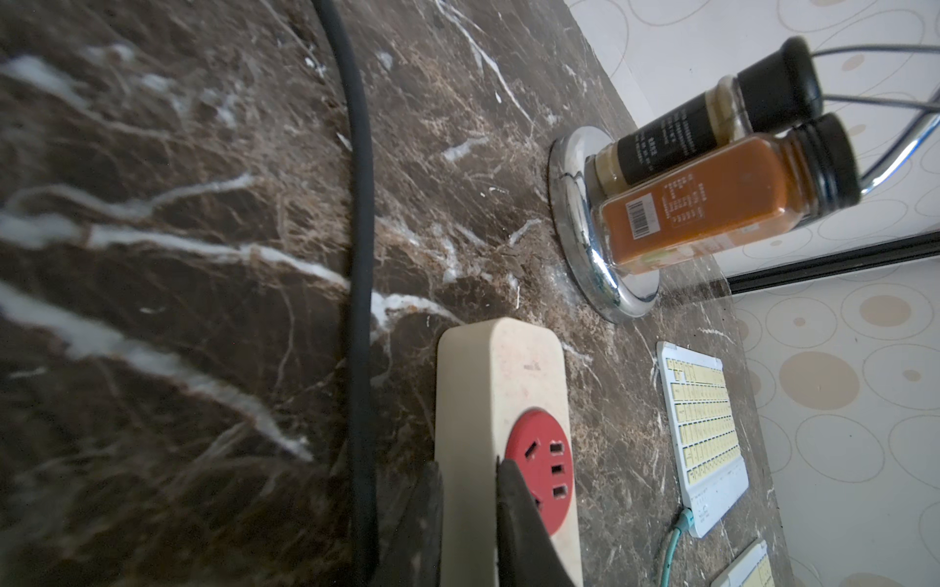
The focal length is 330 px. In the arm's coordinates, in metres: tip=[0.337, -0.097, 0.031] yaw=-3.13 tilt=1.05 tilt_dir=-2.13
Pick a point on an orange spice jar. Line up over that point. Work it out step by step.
Orange spice jar: at (713, 204)
Where the gripper would land: (416, 470)
Error right in the image ≈ 0.117 m
Error up in the image ≈ 0.112 m
Image right, in the arm's axes = (cos(yaw), sin(yaw)) = (cos(-3.13), sin(-3.13)) = (-1.000, -0.012)
Image up, in the arm's axes = (-sin(yaw), cos(yaw)) = (0.012, -1.000)
Move = error right × image right + error up × image up = 0.117 × (-1.000, -0.012) + 0.112 × (0.012, -1.000) = (-0.116, -0.113) m
Goal = tip + move = (0.337, -0.097) + (-0.116, -0.113) = (0.221, -0.210) m
Length of the move = √((-0.116)² + (-0.113)²) = 0.162 m
Lined up before moving (within 0.02 m)? 0.162 ≥ 0.02, so no
